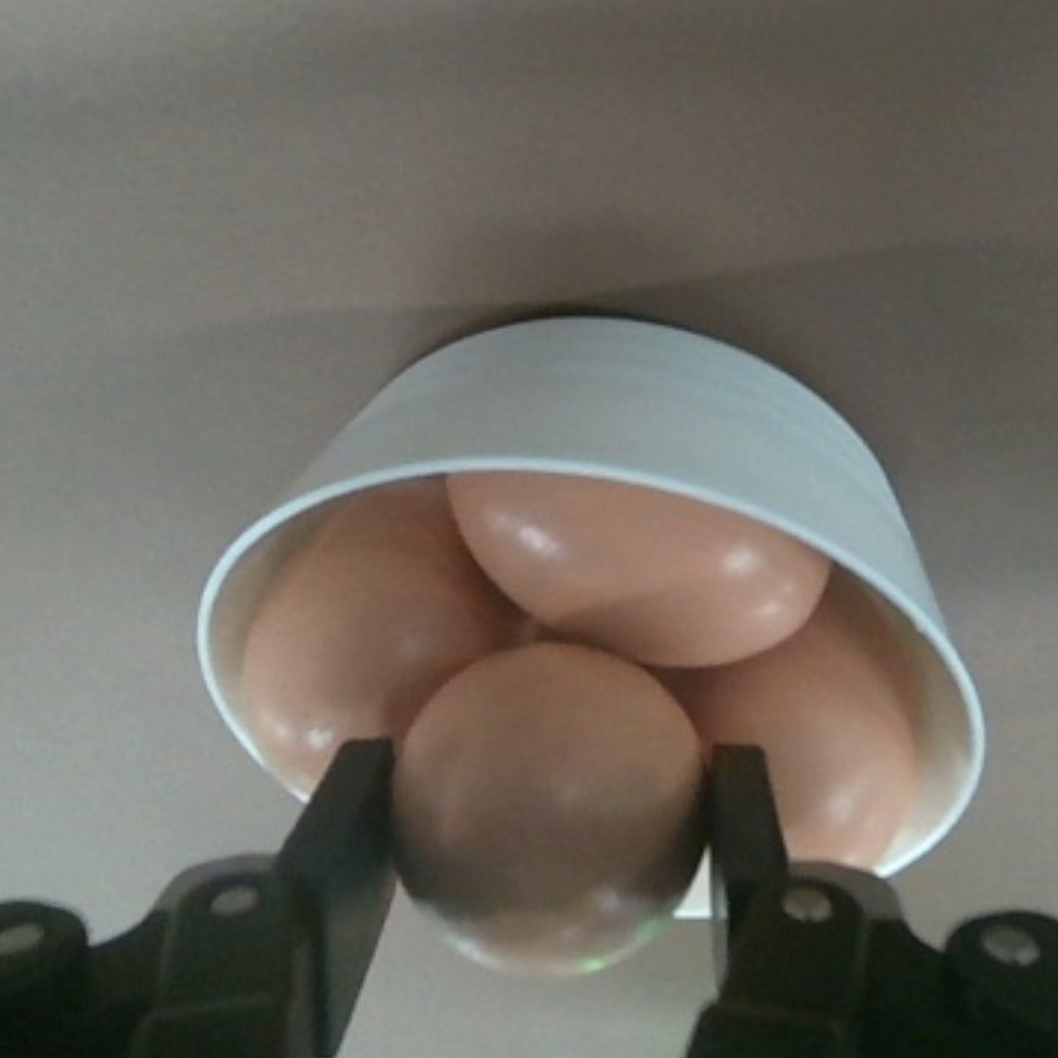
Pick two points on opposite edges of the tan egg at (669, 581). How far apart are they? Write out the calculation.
Real size ≈ 5.0 cm
Edges: (459, 518), (802, 621)
Apparent size = sqrt((802 - 459)^2 + (621 - 518)^2) = 358 px
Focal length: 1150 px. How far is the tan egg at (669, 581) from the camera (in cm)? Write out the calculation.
Depth = focal length * real size / apparent size = 1150 * 5.0 / 358 = 16.1 cm
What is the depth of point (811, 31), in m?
0.146
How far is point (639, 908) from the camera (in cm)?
13.9
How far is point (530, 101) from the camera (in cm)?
15.8
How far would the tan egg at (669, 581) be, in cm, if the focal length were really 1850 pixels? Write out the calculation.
Depth = focal length * real size / apparent size = 1850 * 5.0 / 358 = 25.8 cm
